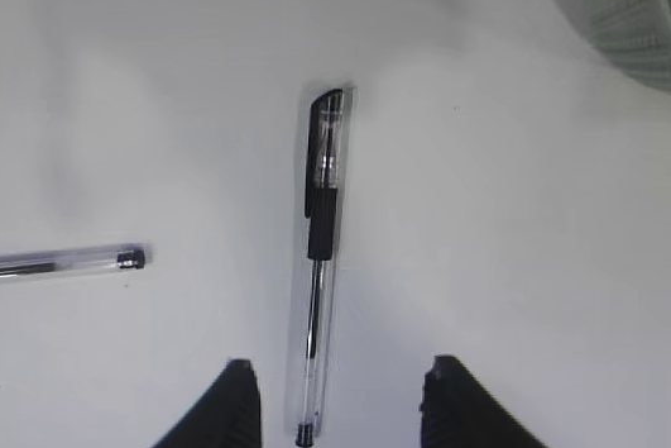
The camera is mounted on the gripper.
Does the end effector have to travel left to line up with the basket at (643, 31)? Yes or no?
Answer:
No
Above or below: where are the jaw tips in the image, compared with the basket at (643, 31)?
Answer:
Below
